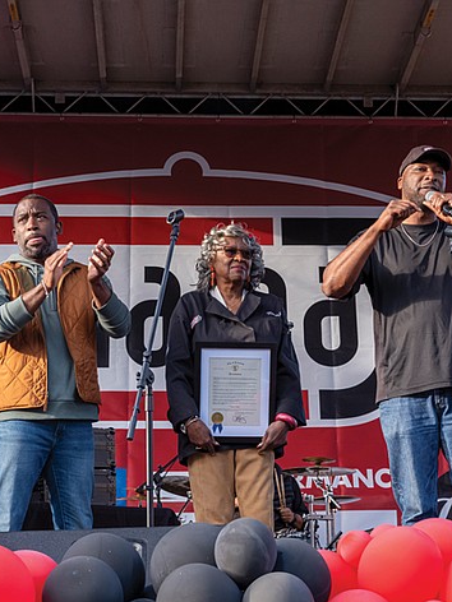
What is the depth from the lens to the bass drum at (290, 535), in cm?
652.5
